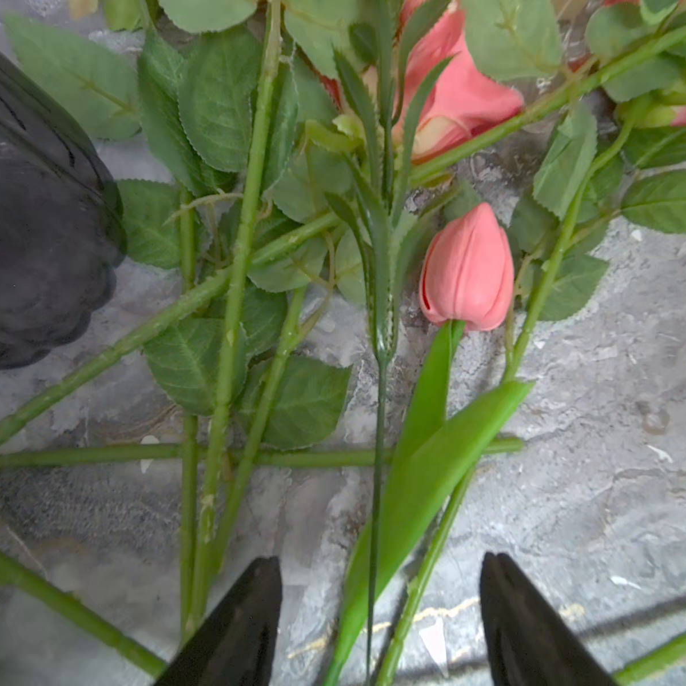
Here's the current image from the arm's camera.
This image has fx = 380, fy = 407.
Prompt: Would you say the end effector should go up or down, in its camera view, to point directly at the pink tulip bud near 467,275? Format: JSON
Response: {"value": "up"}

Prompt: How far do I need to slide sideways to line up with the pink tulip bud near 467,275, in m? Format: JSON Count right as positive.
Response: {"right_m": 0.031}

